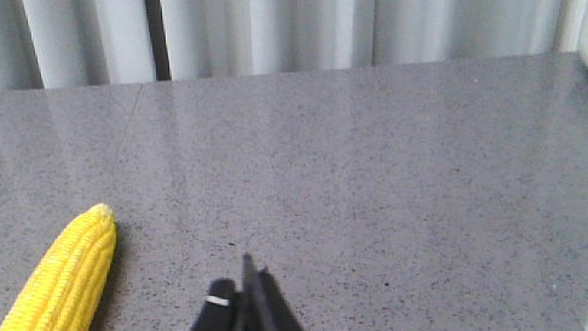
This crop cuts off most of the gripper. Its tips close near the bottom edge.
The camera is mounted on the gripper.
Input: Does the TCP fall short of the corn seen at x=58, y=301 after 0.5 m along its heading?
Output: no
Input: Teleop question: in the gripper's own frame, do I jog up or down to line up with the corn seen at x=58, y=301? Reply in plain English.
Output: Shift down.
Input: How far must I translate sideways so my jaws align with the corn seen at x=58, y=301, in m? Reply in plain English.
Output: Probably 0.116 m left.
